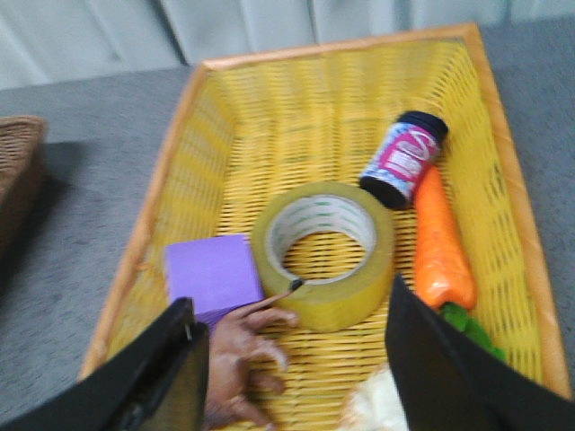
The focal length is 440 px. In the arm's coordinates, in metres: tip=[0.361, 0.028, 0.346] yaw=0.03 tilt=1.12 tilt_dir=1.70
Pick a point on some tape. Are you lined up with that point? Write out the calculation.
Tape: pixel (330, 304)
Spot straight below the gripper: below the image
Gap right in the image ≈ -0.011 m
Gap up in the image ≈ 0.103 m
Image right, in the arm's axes = (cos(yaw), sin(yaw)) = (cos(0.03), sin(0.03)) = (1.000, 0.030)
Image up, in the arm's axes = (-sin(yaw), cos(yaw)) = (-0.030, 1.000)
Move = gap right × image right + gap up × image up = -0.011 × (1.000, 0.030) + 0.103 × (-0.030, 1.000) = (-0.014, 0.103) m
Goal = tip + move = (0.361, 0.028) + (-0.014, 0.103) = (0.347, 0.131) m
Length of the move = √((-0.014)² + 0.103²) = 0.104 m
Lined up (within 0.02 m)? 0.104 ≥ 0.02, so no
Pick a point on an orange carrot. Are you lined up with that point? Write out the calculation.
Orange carrot: pixel (444, 277)
Spot straight below the gripper: below the image
Gap right in the image ≈ 0.070 m
Gap up in the image ≈ 0.116 m
Image right, in the arm's axes = (cos(yaw), sin(yaw)) = (cos(0.03), sin(0.03)) = (1.000, 0.030)
Image up, in the arm's axes = (-sin(yaw), cos(yaw)) = (-0.030, 1.000)
Move = gap right × image right + gap up × image up = 0.070 × (1.000, 0.030) + 0.116 × (-0.030, 1.000) = (0.067, 0.118) m
Goal = tip + move = (0.361, 0.028) + (0.067, 0.118) = (0.428, 0.146) m
Length of the move = √(0.067² + 0.118²) = 0.136 m
Lined up (within 0.02 m)? 0.136 ≥ 0.02, so no
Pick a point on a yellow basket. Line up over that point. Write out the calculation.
Yellow basket: pixel (268, 123)
Spot straight below the gripper: below the image
Gap right in the image ≈ -0.065 m
Gap up in the image ≈ 0.352 m
Image right, in the arm's axes = (cos(yaw), sin(yaw)) = (cos(0.03), sin(0.03)) = (1.000, 0.030)
Image up, in the arm's axes = (-sin(yaw), cos(yaw)) = (-0.030, 1.000)
Move = gap right × image right + gap up × image up = -0.065 × (1.000, 0.030) + 0.352 × (-0.030, 1.000) = (-0.076, 0.350) m
Goal = tip + move = (0.361, 0.028) + (-0.076, 0.350) = (0.285, 0.378) m
Length of the move = √((-0.076)² + 0.350²) = 0.358 m
Lined up to begin with (within 0.02 m)? 0.358 ≥ 0.02, so no
